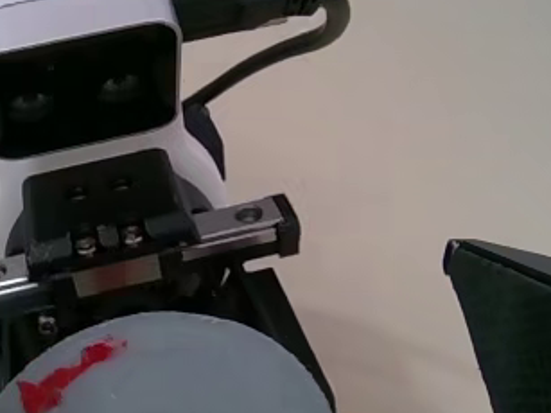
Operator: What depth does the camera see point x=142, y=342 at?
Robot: roughly 96 mm
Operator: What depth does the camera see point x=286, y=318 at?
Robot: roughly 145 mm
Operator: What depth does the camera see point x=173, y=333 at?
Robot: roughly 98 mm
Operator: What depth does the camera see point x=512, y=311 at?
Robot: roughly 93 mm
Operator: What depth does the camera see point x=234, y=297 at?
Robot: roughly 151 mm
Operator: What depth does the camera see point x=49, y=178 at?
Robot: roughly 152 mm
